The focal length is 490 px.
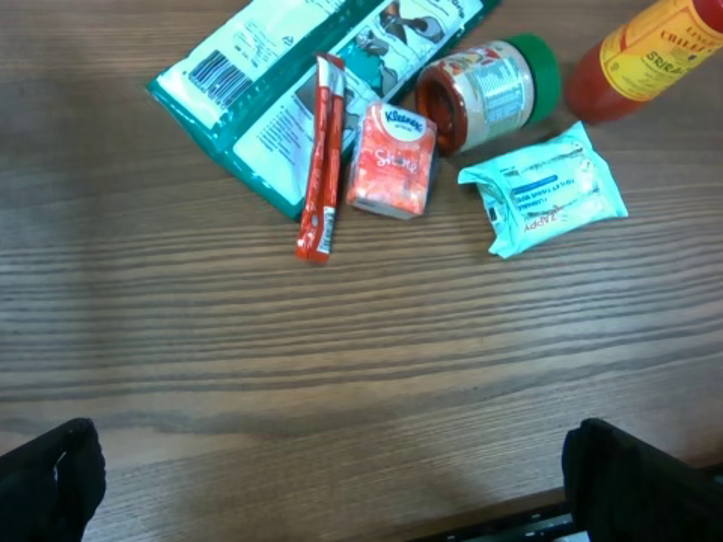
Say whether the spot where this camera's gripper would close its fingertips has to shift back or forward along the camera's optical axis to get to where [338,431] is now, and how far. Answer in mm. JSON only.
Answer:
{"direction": "forward", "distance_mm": 245}

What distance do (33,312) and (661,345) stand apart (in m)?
0.472

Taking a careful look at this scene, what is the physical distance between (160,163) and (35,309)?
0.127 m

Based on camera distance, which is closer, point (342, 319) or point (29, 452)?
point (29, 452)

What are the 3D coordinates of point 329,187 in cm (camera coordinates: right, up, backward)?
(-2.3, 5.9, -34.4)

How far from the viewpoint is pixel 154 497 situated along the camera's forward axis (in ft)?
1.009

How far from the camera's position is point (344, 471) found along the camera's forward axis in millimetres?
337

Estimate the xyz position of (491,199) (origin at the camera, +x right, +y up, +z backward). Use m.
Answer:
(0.097, 0.053, -0.369)

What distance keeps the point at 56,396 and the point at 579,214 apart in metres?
0.390

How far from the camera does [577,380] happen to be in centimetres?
38.7

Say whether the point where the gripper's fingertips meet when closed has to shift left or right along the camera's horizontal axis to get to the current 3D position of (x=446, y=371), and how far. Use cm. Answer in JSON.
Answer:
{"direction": "right", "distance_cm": 6.8}

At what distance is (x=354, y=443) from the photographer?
0.341m

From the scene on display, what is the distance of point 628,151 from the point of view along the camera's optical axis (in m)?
0.430

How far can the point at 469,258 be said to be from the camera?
0.381 meters

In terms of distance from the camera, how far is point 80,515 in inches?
3.38

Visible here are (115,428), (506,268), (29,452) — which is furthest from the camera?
(506,268)

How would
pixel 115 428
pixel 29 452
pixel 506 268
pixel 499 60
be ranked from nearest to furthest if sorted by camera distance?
1. pixel 29 452
2. pixel 115 428
3. pixel 499 60
4. pixel 506 268

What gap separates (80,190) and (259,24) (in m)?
0.174

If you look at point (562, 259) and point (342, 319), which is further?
point (562, 259)

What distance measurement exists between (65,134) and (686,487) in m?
0.381

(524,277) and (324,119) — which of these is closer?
(324,119)

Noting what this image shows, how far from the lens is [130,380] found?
31.4 centimetres

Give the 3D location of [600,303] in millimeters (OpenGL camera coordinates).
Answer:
(192, -26, -401)

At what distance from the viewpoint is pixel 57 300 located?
31.1 cm

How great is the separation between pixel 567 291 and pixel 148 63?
0.364 meters

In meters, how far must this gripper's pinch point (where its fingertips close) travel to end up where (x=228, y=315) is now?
0.255

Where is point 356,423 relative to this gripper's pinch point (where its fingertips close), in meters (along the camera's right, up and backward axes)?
(0.001, -0.074, -0.249)
